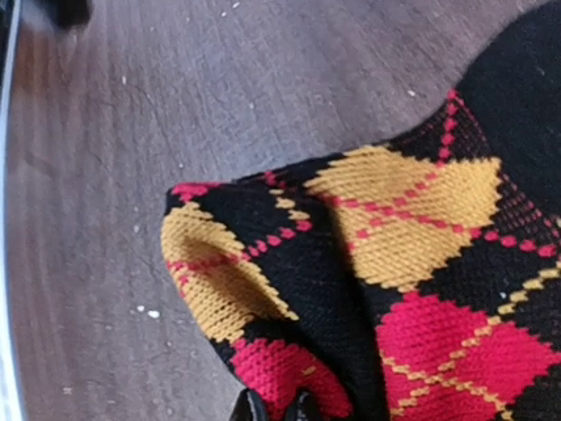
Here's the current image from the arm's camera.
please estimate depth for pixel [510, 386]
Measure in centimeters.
7.2 centimeters

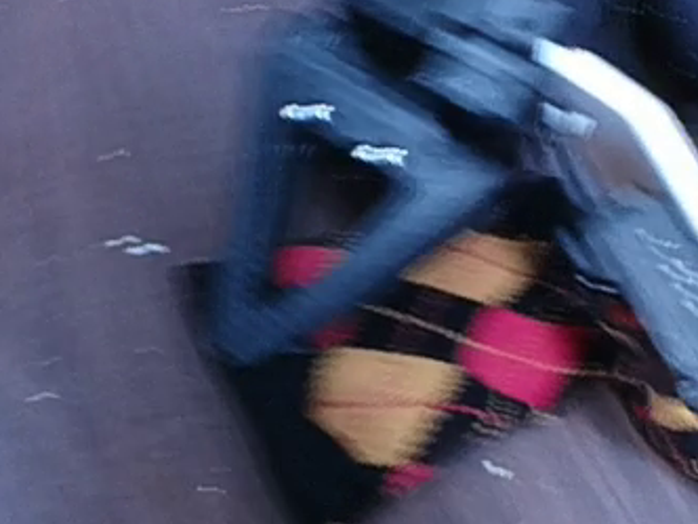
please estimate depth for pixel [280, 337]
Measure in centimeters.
17.7 centimeters

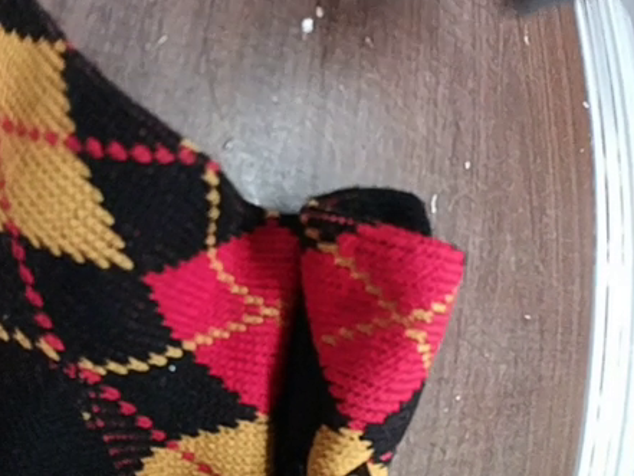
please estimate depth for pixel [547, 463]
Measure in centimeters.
17.6 centimeters

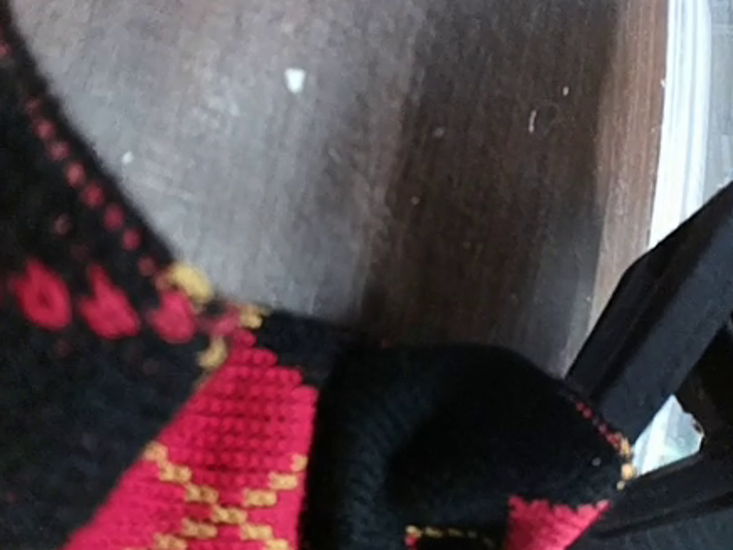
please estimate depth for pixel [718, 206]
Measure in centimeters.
7.7 centimeters

